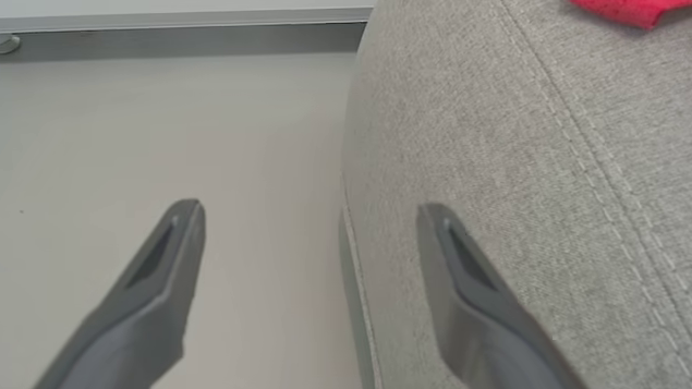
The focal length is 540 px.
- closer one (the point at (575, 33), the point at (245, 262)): point at (575, 33)
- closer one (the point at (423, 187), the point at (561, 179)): point at (561, 179)
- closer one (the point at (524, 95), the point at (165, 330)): point at (165, 330)
